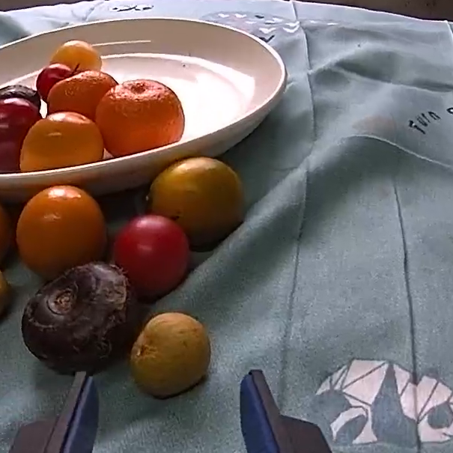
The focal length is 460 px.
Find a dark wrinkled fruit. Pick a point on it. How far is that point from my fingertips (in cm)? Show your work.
Where the fingertips would meet: at (175, 395), depth ≈ 12.9 cm
Dark wrinkled fruit: at (83, 321), depth ≈ 15.0 cm
Forward = object depth - fingertip depth = 15.0 - 12.9 = 2.1 cm
Right of the fingertips ≈ -3.0 cm
Down from the fingertips ≈ -1.9 cm
Total distance = √(forward² + right² + down²) = √(2.1² + (-3.0)² + (-1.9)²) = 4.1 cm
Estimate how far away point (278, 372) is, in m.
0.146
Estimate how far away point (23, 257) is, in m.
0.183
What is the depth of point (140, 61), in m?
0.343
